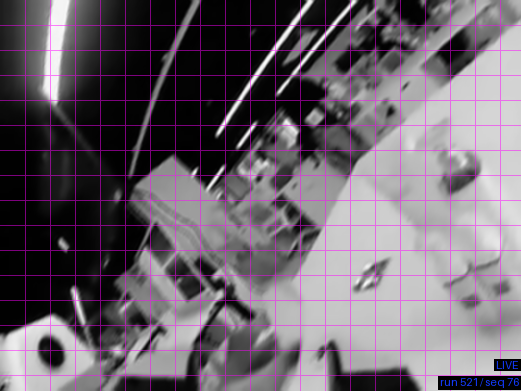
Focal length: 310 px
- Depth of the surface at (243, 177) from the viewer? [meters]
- Looks like 5.32 metres.
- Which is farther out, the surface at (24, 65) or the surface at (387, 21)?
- The surface at (387, 21) is further.
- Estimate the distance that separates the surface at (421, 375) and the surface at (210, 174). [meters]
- 5.87 metres
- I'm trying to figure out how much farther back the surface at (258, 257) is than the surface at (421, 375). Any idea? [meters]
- Looks like 3.56 metres.
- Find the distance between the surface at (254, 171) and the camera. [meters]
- The camera is 5.24 metres from the surface at (254, 171).
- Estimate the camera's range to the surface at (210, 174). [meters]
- Depth: 5.96 metres.
